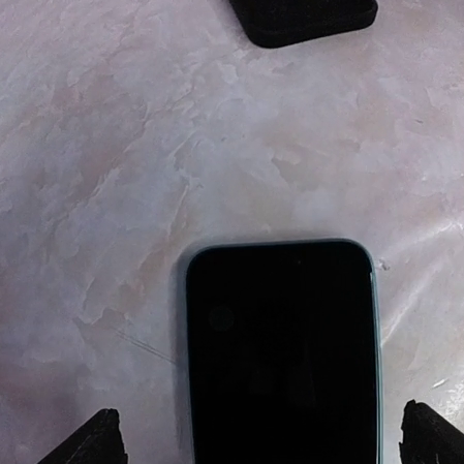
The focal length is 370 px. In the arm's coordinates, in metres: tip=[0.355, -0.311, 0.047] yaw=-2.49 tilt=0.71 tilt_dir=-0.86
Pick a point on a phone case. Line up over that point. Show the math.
Phone case: pixel (273, 23)
Going straight down, the gripper lands at: (266, 407)
Offset right in the picture ~ 0.009 m
Offset up in the picture ~ 0.183 m
Picture right, in the arm's axes = (cos(yaw), sin(yaw)) = (cos(-2.49), sin(-2.49)) = (-0.795, -0.606)
Picture up, in the arm's axes = (-sin(yaw), cos(yaw)) = (0.606, -0.795)
Move = offset right * picture right + offset up * picture up = 0.009 * (-0.795, -0.606) + 0.183 * (0.606, -0.795) = (0.104, -0.151) m
New position = tip + move = (0.355, -0.311) + (0.104, -0.151) = (0.459, -0.462) m
Distance to move = sqrt(0.104**2 + (-0.151)**2) = 0.183 m
Lined up before the move (within 0.02 m)? 0.183 >= 0.02, so no
